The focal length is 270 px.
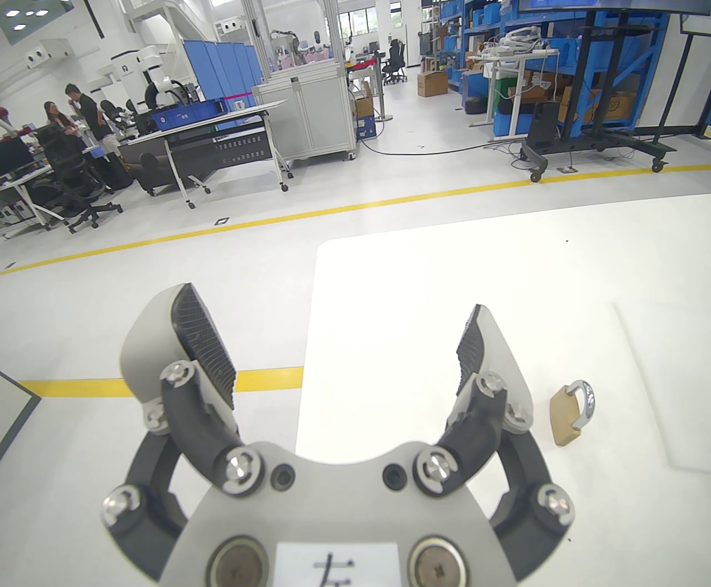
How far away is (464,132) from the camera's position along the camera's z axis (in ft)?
10.43

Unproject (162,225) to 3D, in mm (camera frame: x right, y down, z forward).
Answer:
(-1902, -723, 2697)

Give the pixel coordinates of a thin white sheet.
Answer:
(667,389)

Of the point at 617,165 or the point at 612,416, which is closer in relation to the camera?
the point at 612,416

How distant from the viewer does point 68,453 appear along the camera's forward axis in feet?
3.53

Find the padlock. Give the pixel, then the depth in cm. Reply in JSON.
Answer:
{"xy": [571, 414], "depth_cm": 21.5}

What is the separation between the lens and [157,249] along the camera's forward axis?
231.5 centimetres

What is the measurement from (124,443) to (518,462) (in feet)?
5.05

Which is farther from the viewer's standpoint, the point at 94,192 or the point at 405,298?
the point at 94,192

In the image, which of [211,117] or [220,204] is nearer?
[211,117]

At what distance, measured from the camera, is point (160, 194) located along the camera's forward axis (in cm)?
347.4

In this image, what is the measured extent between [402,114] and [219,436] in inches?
211.10

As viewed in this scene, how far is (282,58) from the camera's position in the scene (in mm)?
2786

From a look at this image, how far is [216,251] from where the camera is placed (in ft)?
6.86

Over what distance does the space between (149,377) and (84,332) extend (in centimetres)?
230.3

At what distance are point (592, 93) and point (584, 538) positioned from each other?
334.8cm

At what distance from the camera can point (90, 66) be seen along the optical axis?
12.225ft

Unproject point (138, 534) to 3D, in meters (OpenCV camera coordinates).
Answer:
(-0.046, 0.053, 0.053)

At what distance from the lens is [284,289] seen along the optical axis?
163.8 cm
